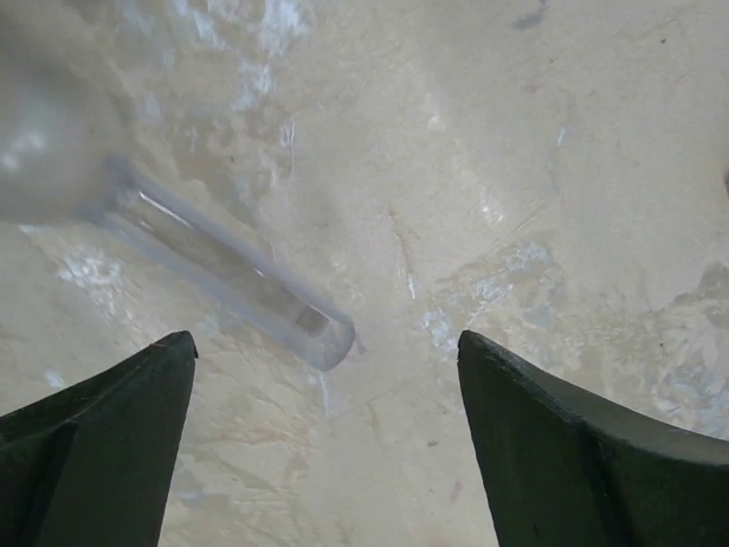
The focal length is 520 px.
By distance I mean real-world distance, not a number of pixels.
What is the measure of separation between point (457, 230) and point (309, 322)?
0.268 ft

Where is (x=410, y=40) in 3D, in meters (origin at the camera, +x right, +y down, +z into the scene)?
(0.019, -0.097, 0.217)

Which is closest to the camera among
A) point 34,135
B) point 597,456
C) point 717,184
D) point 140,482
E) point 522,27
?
point 597,456

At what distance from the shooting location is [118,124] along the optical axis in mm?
196

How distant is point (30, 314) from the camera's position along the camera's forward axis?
0.671 feet

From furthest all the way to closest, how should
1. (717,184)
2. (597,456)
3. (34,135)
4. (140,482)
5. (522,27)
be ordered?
1. (717,184)
2. (522,27)
3. (34,135)
4. (140,482)
5. (597,456)

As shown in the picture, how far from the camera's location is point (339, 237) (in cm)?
23.1

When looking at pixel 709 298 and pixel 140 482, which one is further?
pixel 709 298

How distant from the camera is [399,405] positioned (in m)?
0.263

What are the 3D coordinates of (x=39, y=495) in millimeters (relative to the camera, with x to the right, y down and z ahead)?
(-45, 30, 67)

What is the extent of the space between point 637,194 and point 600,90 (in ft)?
0.186

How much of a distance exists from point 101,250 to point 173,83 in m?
0.074

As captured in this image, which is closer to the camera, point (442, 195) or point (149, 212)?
point (149, 212)

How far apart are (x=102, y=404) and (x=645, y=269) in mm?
275

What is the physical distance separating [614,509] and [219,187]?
18.4 cm

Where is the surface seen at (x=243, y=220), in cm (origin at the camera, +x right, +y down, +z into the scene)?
(-5.2, -2.3, 21.8)

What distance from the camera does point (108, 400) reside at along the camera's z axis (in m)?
0.088

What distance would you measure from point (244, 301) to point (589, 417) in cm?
16.8

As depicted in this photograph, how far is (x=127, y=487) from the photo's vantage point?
0.314ft

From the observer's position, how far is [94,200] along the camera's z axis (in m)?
0.200

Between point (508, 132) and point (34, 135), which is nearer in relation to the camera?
point (34, 135)

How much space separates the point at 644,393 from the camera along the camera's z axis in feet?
0.995

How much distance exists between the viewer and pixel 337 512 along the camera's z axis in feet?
0.888
